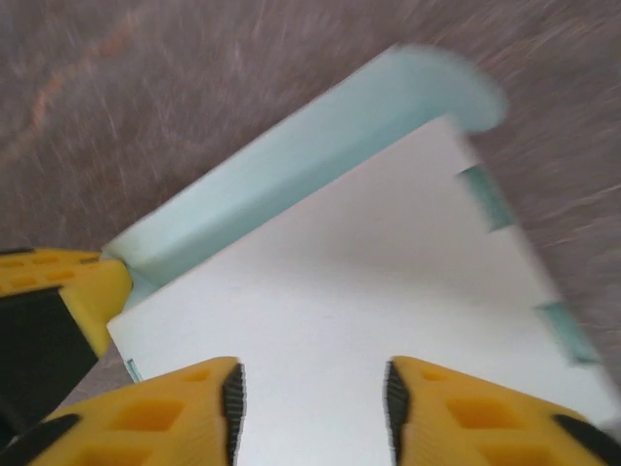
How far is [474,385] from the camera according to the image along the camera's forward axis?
0.241ft

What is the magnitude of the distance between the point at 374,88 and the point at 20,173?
0.210 metres

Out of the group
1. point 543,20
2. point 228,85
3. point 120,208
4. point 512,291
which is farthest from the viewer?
point 120,208

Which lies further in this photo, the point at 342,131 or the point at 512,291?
the point at 342,131

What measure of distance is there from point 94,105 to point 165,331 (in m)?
0.136

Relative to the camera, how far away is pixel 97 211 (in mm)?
209

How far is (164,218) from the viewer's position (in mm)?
185

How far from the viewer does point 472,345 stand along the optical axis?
12.1 cm

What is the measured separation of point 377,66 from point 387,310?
3.98 inches

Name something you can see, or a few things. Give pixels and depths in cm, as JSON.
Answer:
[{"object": "mint wall", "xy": [290, 179], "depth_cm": 17.3}]

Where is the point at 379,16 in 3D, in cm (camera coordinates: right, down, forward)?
(2.9, -9.1, 15.8)

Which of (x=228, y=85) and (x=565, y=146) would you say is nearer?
(x=565, y=146)

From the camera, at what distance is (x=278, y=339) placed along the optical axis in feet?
0.442

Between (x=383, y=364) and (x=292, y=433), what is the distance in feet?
0.134

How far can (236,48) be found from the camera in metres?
0.178

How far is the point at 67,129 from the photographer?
0.211 meters

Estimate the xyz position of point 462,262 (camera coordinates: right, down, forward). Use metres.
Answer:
(0.048, 0.009, 0.120)

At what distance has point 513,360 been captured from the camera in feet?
0.390
